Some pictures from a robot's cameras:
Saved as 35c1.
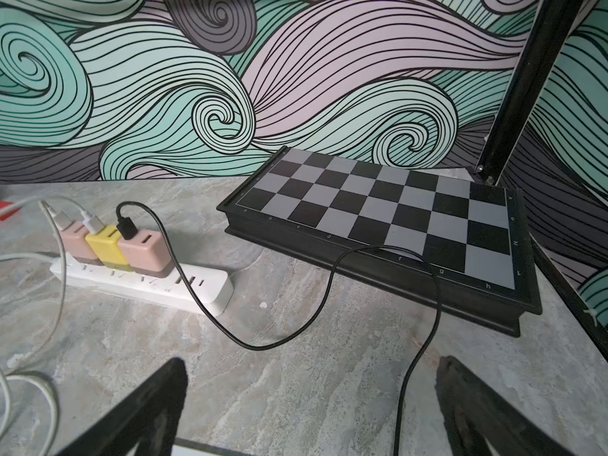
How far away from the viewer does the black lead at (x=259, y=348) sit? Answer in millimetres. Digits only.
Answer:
248
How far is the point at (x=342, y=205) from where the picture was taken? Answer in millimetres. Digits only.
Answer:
324
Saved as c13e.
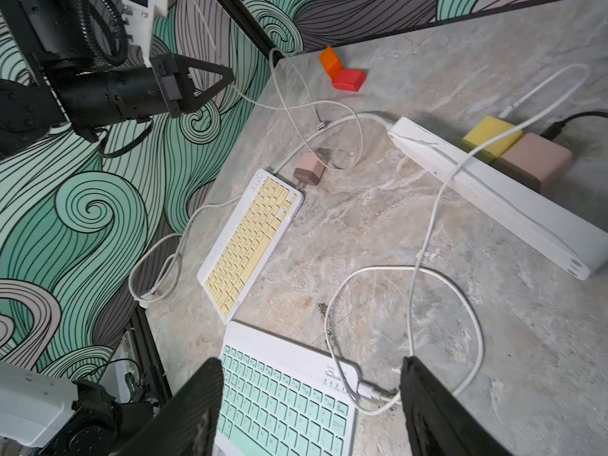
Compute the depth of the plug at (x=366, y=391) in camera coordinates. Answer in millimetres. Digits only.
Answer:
266
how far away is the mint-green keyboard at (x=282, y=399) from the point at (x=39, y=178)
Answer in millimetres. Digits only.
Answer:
612
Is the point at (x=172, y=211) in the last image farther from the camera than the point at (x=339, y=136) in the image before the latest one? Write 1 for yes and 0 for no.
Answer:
1
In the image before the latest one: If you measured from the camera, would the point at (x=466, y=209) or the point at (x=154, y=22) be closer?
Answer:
point at (x=466, y=209)
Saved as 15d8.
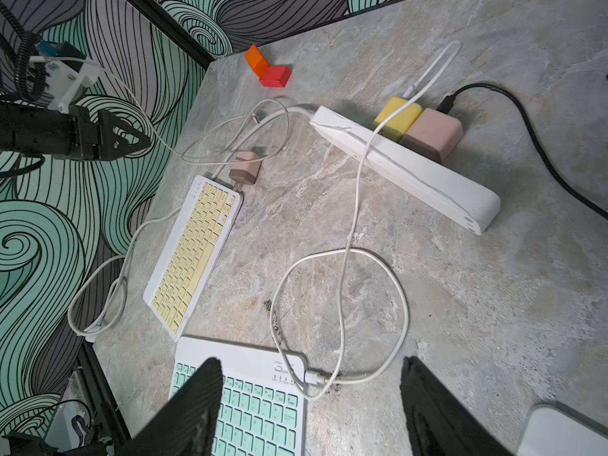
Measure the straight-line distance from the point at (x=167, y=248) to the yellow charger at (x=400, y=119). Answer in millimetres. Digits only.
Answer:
466
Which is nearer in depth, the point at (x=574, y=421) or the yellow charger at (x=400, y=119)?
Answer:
point at (x=574, y=421)
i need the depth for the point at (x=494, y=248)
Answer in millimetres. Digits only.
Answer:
209
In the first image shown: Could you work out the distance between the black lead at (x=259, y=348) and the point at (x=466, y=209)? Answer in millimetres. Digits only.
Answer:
278
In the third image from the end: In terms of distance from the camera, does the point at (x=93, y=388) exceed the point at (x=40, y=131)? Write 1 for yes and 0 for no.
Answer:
0
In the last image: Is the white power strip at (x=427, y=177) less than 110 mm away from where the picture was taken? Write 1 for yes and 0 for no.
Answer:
0
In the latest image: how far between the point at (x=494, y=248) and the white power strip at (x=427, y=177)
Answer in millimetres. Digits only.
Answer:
77
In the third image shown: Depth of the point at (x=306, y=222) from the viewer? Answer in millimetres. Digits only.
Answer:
327
